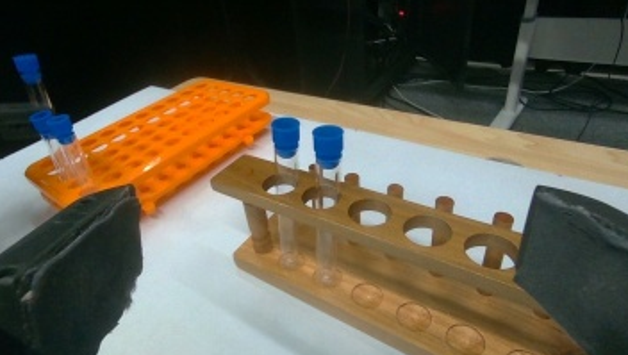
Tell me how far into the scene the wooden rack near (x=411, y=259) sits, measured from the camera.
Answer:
~7.3 in
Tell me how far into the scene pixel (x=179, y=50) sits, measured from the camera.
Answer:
~58.8 in
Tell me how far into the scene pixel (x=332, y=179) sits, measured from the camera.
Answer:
~8.4 in
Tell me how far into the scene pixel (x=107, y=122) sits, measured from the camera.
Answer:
~21.4 in
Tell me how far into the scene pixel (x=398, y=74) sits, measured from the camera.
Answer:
~80.7 in
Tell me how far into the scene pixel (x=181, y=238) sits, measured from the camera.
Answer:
~13.0 in
